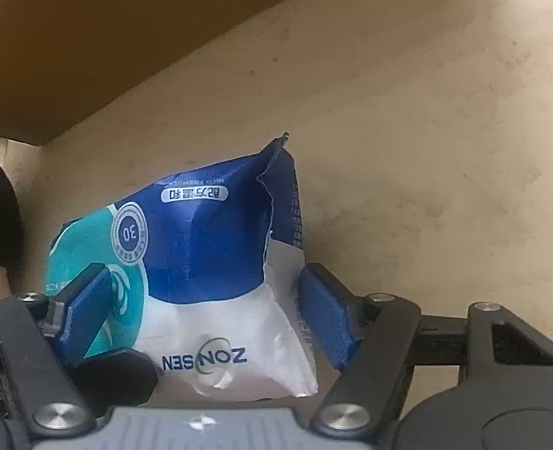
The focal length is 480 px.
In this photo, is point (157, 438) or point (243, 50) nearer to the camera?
point (157, 438)

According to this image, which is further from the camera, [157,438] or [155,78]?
[155,78]

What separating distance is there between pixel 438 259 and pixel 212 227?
0.08 meters

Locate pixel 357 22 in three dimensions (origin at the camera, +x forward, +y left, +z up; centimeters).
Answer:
(19.2, -3.6, 8.4)

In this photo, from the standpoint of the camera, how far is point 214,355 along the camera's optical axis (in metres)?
0.12

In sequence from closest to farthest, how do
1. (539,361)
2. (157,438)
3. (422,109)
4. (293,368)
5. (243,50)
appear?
(157,438) < (539,361) < (293,368) < (422,109) < (243,50)

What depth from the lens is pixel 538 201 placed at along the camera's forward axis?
0.14 m

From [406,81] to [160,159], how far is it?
14.3cm

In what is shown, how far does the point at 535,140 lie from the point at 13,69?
0.27 meters

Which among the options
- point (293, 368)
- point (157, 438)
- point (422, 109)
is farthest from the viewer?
point (422, 109)

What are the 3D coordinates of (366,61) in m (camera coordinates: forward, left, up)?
(0.187, -0.038, 0.065)

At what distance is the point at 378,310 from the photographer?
4.05 inches

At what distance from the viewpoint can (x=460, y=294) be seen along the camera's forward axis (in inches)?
5.96

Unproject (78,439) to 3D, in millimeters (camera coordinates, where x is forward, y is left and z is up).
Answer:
(55, 24, -29)

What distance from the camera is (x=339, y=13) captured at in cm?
19.8

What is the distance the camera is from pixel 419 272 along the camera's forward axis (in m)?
0.16

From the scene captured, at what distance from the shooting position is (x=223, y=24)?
0.23 m

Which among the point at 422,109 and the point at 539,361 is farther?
the point at 422,109

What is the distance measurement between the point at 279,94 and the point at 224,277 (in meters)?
0.12

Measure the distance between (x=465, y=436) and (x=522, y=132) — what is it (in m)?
0.12

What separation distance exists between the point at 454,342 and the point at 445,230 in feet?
0.23

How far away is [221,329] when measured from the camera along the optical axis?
4.73 inches

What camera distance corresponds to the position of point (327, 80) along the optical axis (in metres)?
0.20
